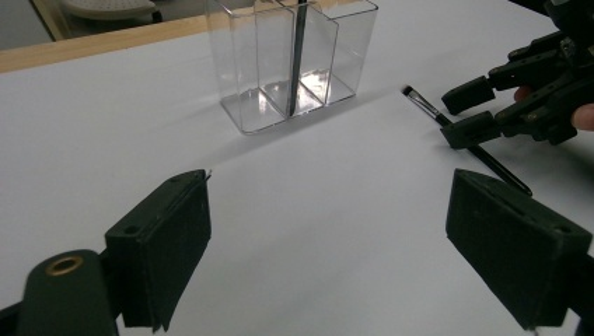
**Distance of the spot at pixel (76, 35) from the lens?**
1.516 m.

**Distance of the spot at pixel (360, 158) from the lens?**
0.253 m.

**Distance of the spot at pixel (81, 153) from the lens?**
0.239 m.

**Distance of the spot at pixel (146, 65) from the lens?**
0.325 m.

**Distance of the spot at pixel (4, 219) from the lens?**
0.198 m.

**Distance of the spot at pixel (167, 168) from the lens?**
0.234 m.

